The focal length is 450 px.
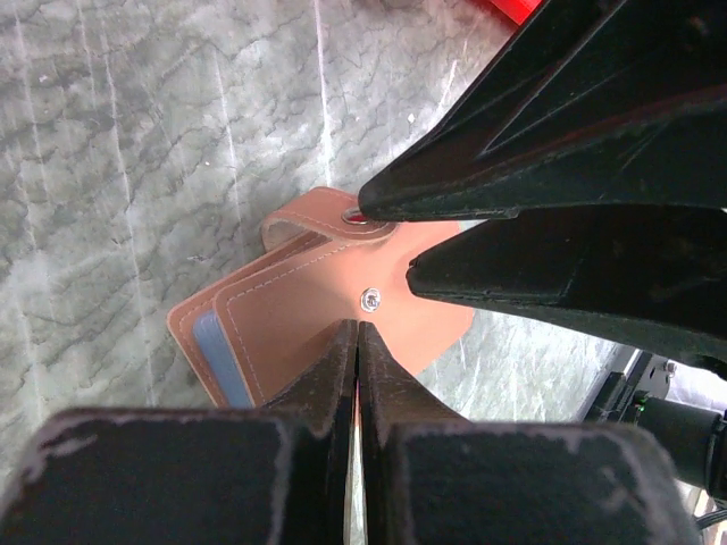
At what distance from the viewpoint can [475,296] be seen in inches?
4.95

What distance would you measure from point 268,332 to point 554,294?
0.08 metres

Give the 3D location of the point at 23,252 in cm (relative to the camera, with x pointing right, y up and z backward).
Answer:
(-8.7, 0.6, -11.3)

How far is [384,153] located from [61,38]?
118 mm

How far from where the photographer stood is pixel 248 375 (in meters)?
0.12

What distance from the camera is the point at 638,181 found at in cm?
7.1

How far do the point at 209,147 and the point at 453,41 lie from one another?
14.3cm

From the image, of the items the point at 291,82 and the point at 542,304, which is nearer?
the point at 542,304

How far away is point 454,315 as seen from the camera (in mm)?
186

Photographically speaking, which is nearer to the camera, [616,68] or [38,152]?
[616,68]

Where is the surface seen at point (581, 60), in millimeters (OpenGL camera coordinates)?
(44, 43, -88)

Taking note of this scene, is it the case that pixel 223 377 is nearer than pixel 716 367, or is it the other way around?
pixel 716 367

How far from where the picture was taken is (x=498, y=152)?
0.309 feet

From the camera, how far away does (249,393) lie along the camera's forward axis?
12.7 cm

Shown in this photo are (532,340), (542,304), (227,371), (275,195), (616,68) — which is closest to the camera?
(616,68)

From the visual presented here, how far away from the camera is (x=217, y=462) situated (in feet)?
0.10

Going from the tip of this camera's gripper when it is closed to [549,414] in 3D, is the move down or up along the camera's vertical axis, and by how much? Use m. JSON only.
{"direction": "down", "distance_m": 0.079}

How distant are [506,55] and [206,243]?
103mm

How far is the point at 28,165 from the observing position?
0.11 metres

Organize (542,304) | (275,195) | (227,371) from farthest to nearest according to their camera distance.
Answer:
(275,195) > (227,371) > (542,304)

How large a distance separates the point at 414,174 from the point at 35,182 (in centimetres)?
9.8

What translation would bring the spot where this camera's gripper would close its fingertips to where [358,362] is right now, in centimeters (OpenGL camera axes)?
(-0.2, -0.2, 4.1)

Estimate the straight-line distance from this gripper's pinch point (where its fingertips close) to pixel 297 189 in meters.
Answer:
0.06

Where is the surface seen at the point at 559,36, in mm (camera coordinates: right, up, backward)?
(46, 56, -103)

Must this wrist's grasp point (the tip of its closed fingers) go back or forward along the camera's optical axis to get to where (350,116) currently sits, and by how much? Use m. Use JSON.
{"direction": "forward", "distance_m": 0.031}

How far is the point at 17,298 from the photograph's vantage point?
11.3cm

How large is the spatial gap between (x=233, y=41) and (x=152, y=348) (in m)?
0.10
